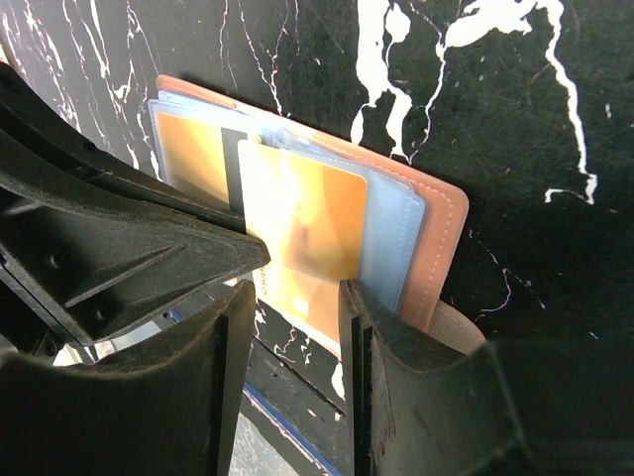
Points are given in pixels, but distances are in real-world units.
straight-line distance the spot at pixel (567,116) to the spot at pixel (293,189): 0.088m
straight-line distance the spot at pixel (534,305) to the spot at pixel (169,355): 0.094m
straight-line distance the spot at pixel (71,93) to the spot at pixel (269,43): 0.250m
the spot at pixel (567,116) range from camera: 0.083m
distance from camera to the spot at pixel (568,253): 0.095m
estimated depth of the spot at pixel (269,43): 0.134m
